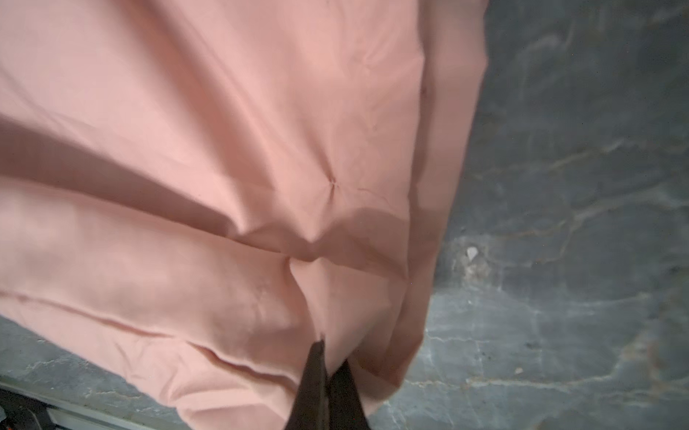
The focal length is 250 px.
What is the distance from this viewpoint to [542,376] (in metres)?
0.125

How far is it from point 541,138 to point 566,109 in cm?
1.1

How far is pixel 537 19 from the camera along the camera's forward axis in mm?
92

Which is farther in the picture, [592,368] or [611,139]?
[592,368]

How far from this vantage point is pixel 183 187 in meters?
0.110

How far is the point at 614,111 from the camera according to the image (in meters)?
0.094

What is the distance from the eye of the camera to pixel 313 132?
0.338 feet

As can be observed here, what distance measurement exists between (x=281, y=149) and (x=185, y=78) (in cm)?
4.6

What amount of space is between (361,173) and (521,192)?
0.067 meters

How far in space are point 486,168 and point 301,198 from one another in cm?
8.0

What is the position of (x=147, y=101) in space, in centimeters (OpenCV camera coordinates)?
(-8.3, -4.5, 9.8)

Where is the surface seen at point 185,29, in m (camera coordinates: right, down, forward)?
(-0.061, -0.067, 0.091)

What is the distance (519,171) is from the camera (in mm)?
105

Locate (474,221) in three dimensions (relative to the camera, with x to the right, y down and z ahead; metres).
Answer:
(0.057, 0.003, 0.114)

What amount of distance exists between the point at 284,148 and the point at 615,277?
0.475 ft

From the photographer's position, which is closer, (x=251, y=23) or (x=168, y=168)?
(x=251, y=23)

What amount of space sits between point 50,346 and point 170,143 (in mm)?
315

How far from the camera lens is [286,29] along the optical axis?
89mm

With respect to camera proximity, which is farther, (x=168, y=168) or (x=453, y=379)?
(x=453, y=379)

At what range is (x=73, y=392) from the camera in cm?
25.5

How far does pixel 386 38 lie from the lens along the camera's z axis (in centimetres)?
9.2
